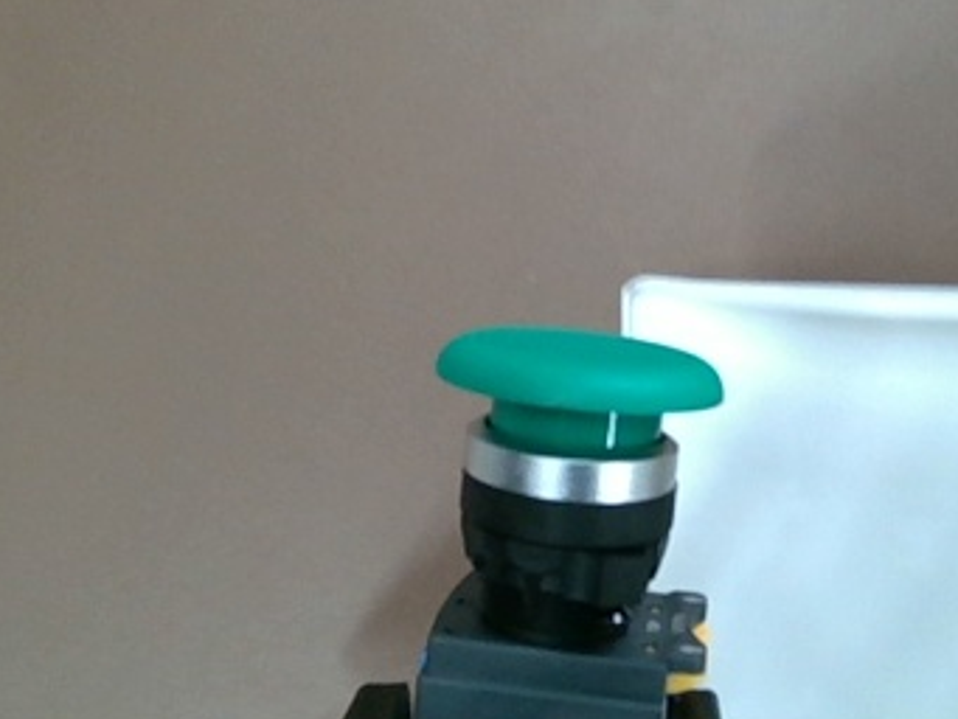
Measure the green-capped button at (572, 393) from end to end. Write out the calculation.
Physical size ≈ 3.2 cm
Opposite edges: (484, 393), (720, 393)
Size in the image = 720 − 484 = 236 px
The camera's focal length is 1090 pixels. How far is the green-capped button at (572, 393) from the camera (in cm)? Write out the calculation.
Depth = focal length × physical size / size in the image = 1090 × 3.2 / 236 = 14.8 cm
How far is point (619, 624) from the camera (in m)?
0.152
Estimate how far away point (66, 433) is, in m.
0.515
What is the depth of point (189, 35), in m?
0.463
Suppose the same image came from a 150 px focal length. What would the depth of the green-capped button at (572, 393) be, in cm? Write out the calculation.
Depth = focal length × physical size / size in the image = 150 × 3.2 / 236 = 2.0 cm
